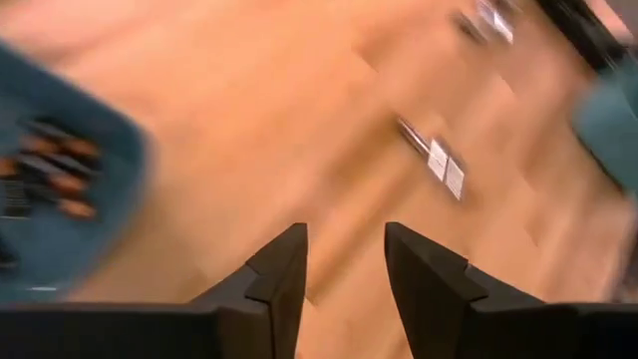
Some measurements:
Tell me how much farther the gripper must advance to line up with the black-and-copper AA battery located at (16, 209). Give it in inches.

Roughly 4.7 inches

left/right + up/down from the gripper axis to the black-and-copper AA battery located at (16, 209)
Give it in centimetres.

23.9 centimetres left; 4.6 centimetres down

